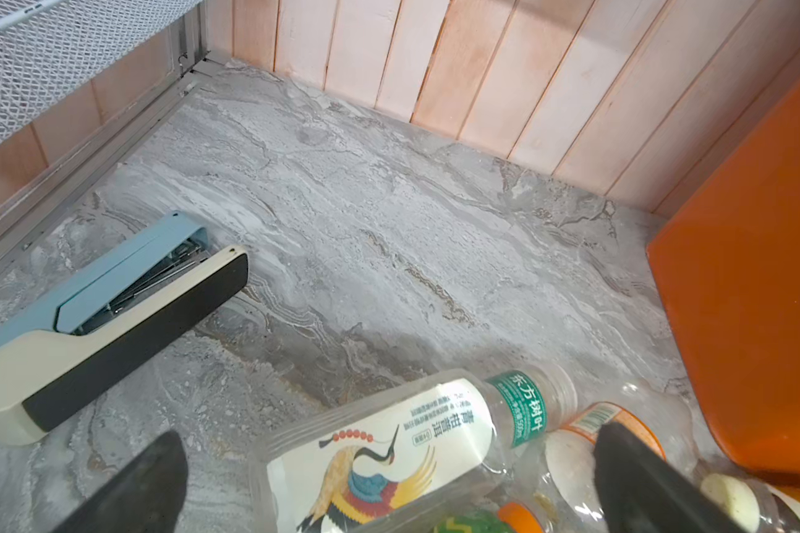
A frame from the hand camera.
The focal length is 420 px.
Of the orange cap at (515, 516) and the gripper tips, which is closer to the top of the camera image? The gripper tips are closer to the top edge than the orange cap at (515, 516).
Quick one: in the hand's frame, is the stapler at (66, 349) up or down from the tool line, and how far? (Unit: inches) Move 2.7 in down.
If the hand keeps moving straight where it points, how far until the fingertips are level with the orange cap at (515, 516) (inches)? Something like 2.7 in.
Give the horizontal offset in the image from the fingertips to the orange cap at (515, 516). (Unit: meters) That's 0.068 m right.
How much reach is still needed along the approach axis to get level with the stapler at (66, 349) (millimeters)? Something like 107 mm.
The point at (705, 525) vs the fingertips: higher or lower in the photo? The point at (705, 525) is lower in the photo.
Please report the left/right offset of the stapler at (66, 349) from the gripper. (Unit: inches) 6.6 in left or so.
